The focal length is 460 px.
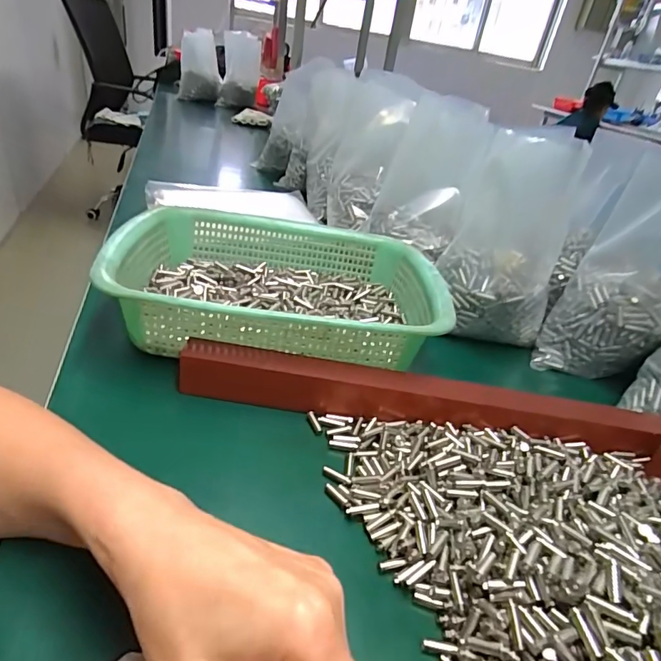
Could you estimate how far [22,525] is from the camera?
0.220 metres

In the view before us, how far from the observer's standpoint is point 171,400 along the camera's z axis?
36.1cm

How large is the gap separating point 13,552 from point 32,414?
0.070 meters

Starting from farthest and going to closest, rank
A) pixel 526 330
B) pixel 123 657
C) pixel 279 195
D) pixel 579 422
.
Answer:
pixel 279 195, pixel 526 330, pixel 579 422, pixel 123 657

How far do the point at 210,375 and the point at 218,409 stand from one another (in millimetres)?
30

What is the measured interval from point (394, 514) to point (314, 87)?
867 millimetres

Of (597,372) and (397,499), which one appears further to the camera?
(597,372)

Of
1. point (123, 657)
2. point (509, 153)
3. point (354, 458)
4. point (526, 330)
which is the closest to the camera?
point (123, 657)

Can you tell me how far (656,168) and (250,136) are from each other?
1.221m

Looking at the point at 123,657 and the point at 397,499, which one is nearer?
the point at 123,657

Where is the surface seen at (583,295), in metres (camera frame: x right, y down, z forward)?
(0.262, -0.036, 0.474)

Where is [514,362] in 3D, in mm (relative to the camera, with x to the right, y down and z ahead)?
(202, 35, 503)

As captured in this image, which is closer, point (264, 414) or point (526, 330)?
point (264, 414)

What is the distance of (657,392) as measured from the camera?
40.7 centimetres

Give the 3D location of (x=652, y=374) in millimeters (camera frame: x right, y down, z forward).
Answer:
(293, 40, 415)

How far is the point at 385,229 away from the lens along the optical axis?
22.06 inches

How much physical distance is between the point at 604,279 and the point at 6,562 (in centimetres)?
51.6

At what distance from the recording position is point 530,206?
19.95 inches

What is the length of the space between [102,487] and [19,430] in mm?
72

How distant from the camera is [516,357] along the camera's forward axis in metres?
0.506

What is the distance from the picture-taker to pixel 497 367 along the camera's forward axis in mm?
503

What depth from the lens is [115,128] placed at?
7.378 feet

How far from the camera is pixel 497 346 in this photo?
1.687 ft
